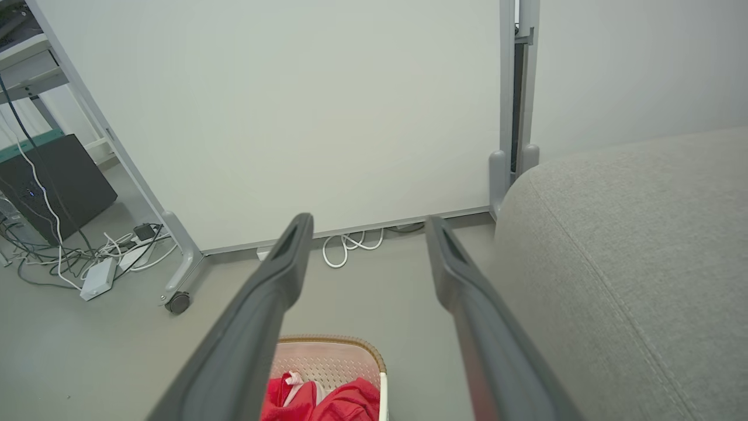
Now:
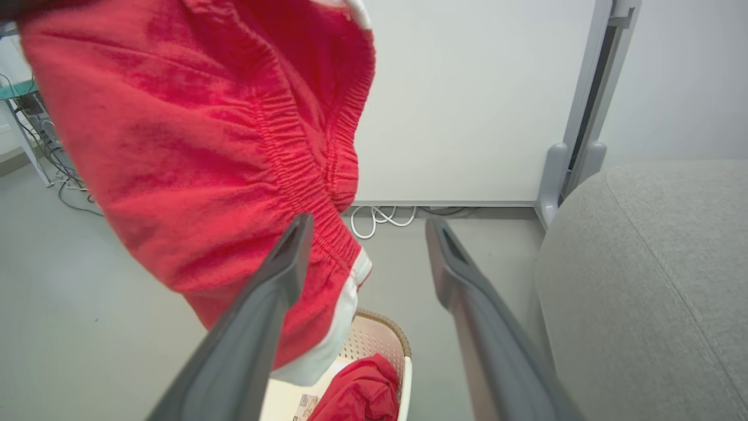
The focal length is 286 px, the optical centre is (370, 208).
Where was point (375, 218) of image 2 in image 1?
[346, 246]
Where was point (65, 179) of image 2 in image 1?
[24, 255]
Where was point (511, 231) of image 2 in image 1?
[472, 237]
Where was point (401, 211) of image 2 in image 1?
[370, 235]
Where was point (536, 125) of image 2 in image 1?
[473, 137]
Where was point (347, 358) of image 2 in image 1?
[330, 388]
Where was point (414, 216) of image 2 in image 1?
[382, 238]
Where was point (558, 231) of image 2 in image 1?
[501, 229]
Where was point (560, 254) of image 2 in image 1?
[505, 249]
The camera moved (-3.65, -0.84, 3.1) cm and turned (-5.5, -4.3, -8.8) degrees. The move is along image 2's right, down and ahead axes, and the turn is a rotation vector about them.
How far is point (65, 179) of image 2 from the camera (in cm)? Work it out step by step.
Same point in image 1: (24, 255)
Lens distortion: too large to triangulate
Depth: about 150.6 cm
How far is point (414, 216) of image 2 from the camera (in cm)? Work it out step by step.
Same point in image 1: (382, 238)
Lens distortion: small
With the camera's turn undone = (382, 238) rotated by (5.5, 4.3, 8.8) degrees = (401, 214)
Parallax in x = 401 - 414 = -13 px
Pixels from centre = 401 - 370 = 31 px
Depth = (focal length * move right - pixels from centre * move ahead) / parallax = (286 * (-3.65) - 31 * 3.1) / (-13) = (-1043.9 - 96.1) / (-13) = -1140 / (-13) = 87.7 cm
